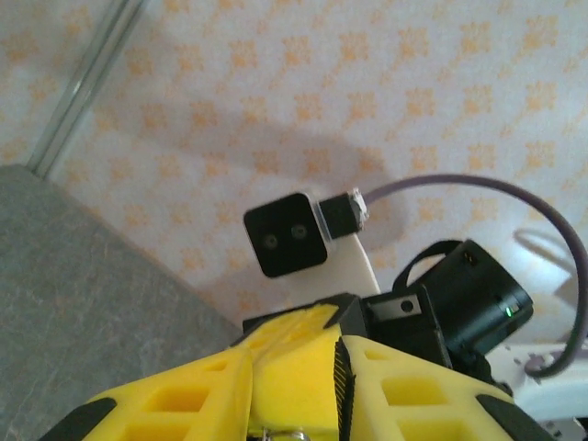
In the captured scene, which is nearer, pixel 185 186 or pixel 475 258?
pixel 475 258

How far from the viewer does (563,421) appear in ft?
0.997

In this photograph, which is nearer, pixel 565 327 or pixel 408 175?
pixel 408 175

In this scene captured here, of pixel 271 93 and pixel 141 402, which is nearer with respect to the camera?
pixel 141 402

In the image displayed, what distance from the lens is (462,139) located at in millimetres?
615

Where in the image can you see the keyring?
[283, 432]

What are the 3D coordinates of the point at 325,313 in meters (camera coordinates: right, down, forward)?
(0.015, 0.039, 0.152)

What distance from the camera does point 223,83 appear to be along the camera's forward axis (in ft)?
2.077

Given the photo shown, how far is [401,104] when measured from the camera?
61.0 centimetres

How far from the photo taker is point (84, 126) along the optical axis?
680mm

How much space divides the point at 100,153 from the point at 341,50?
48.6 centimetres

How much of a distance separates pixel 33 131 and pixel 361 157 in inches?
23.06

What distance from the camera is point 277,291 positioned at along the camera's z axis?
731 millimetres

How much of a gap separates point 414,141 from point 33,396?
2.087 ft

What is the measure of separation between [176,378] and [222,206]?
0.633 meters

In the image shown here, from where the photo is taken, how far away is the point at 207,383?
7.2 centimetres

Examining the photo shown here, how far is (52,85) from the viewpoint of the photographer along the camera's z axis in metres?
0.602

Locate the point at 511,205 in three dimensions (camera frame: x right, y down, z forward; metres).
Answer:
(0.393, -0.028, 0.636)
